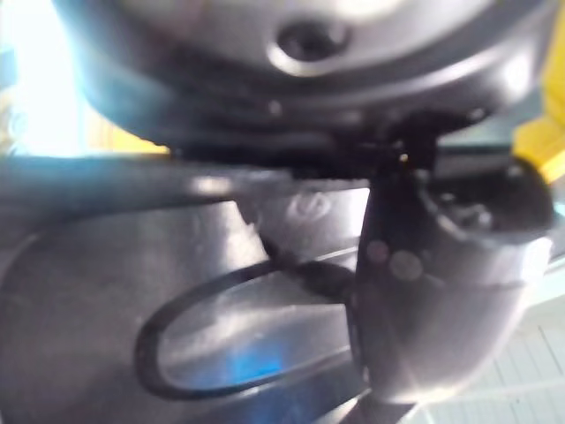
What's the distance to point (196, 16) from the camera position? 40 mm.
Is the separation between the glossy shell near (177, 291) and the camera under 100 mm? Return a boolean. True
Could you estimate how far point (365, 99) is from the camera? 46 mm.
